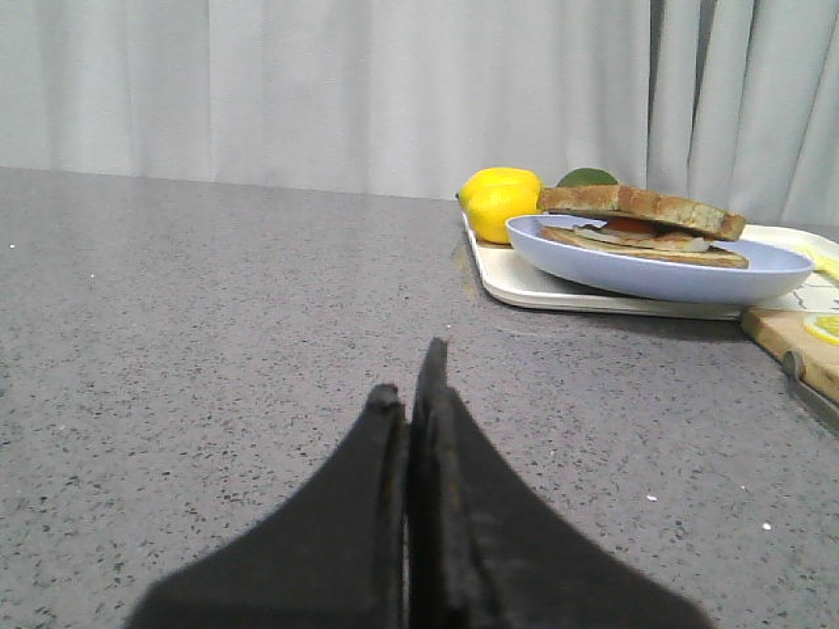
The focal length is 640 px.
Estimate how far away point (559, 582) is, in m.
0.06
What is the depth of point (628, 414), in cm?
33.0
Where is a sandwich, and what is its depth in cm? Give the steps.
Location: (653, 226)
Opposite edges: (538, 207), (739, 237)
Size in pixels = sqrt((739 - 538)^2 + (237 - 207)^2) = 203 px
Physical size: about 15.7 cm
Depth = focal length * physical size / size in pixels = 640 * 15.7 / 203 = 49.5 cm
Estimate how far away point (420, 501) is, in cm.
9.8
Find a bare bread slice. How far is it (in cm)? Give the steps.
Location: (593, 202)
Opposite edges: (542, 190), (745, 224)
Size in pixels = sqrt((745 - 542)^2 + (224 - 190)^2) = 206 px
Physical size: about 15.7 cm
Depth = focal length * physical size / size in pixels = 640 * 15.7 / 206 = 48.8 cm
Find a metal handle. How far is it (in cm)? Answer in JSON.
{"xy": [796, 366], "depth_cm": 37.0}
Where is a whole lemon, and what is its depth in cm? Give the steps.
Location: (493, 203)
Opposite edges: (467, 214), (532, 214)
Size in pixels = 532 - 467 = 65 px
Physical size: about 5.9 cm
Depth = focal length * physical size / size in pixels = 640 * 5.9 / 65 = 58.1 cm
